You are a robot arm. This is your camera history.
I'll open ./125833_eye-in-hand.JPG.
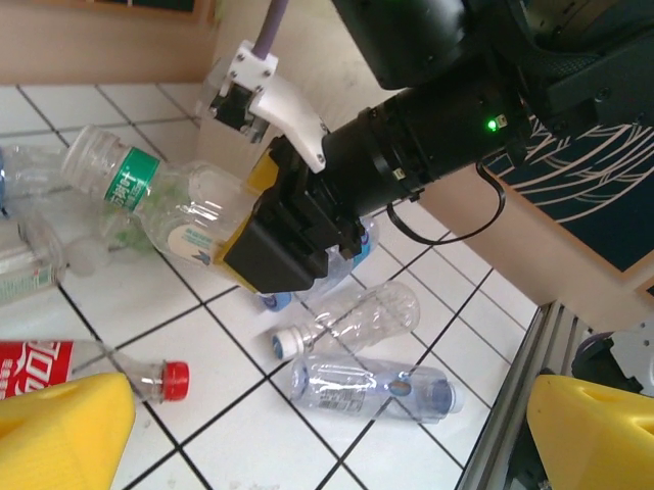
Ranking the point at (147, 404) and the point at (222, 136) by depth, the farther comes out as the point at (222, 136).
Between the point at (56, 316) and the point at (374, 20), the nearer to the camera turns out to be the point at (374, 20).
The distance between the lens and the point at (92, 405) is 7.9 cm.
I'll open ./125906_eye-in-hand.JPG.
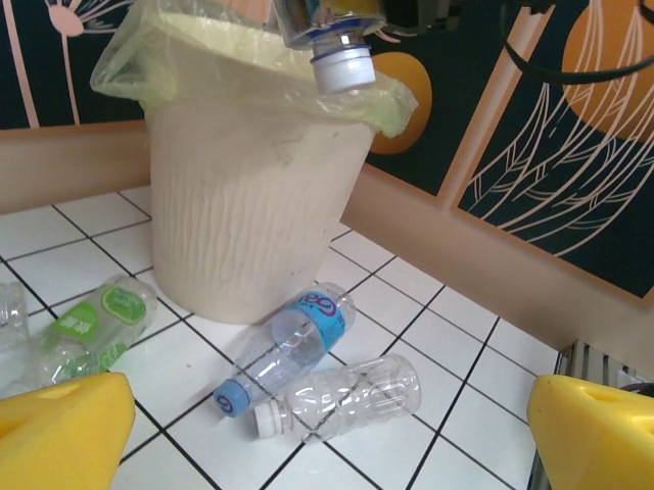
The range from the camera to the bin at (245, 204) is 39.2 cm.
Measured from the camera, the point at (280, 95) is 33.2 cm away.
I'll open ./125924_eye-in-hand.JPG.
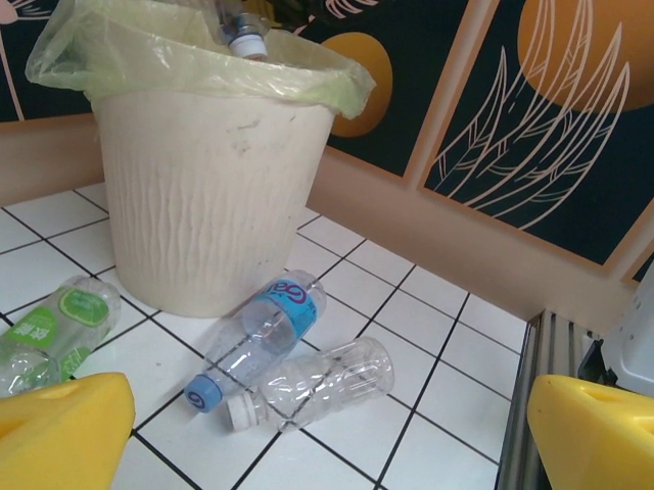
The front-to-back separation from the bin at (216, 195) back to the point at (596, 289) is 26.3 cm.
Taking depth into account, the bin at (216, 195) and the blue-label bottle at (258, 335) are 14.6 cm apart.
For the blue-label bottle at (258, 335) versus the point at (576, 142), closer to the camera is the blue-label bottle at (258, 335).
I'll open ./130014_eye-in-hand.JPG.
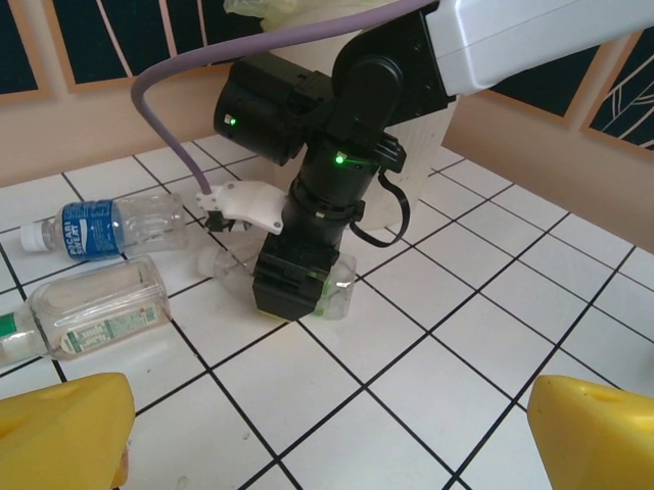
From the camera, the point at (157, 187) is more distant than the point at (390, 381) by 19.0 cm.
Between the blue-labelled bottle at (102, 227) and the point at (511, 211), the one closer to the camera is the blue-labelled bottle at (102, 227).
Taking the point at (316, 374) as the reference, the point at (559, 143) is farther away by 31.1 cm.
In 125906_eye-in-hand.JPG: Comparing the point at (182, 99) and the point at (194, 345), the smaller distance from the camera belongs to the point at (182, 99).
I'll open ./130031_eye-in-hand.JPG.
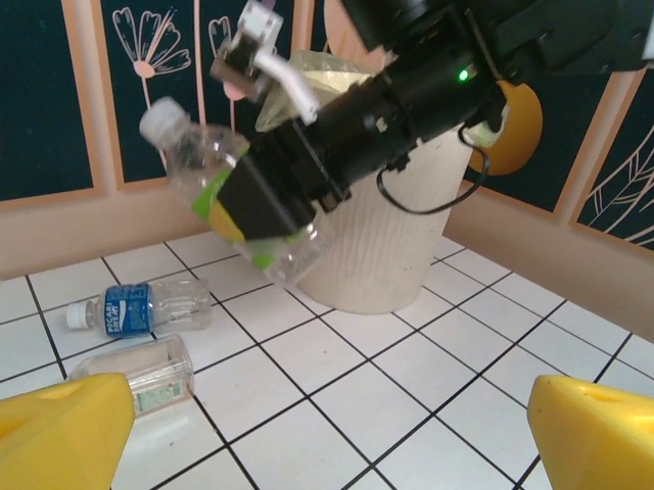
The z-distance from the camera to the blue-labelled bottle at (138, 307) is 46.4 cm.
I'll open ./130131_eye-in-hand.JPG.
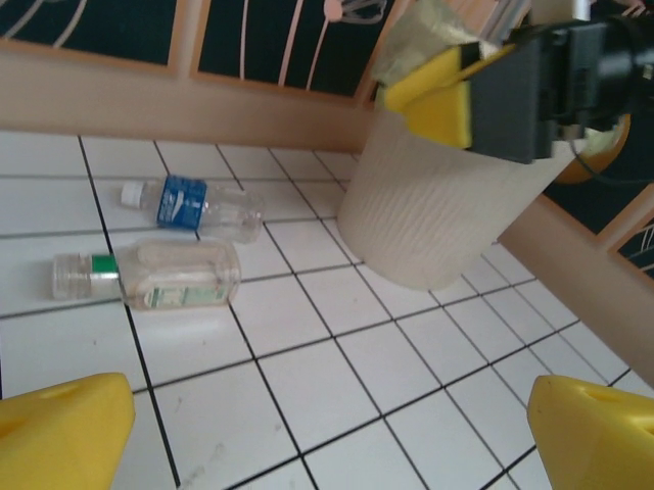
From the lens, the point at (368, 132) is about 85.6 cm away.
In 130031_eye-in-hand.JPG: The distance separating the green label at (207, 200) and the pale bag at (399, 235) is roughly 27.2 cm.
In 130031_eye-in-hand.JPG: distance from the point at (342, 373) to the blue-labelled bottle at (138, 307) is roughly 25.1 cm
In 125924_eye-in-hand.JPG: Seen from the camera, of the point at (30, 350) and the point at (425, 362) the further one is the point at (425, 362).
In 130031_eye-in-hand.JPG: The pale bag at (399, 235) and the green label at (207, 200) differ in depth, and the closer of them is the green label.
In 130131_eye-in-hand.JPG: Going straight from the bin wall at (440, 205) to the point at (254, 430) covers 32.2 cm.
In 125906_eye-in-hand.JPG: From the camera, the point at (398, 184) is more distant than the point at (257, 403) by 39.0 cm.
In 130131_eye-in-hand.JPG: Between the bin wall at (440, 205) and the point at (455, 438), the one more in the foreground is the point at (455, 438).
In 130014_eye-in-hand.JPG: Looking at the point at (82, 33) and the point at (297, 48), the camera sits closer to the point at (297, 48).
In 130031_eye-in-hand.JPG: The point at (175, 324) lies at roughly 52.2 cm from the camera.
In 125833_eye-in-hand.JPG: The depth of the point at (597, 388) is 8.2 cm.
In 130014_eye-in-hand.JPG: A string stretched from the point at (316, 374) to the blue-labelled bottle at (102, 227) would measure 26.3 cm.
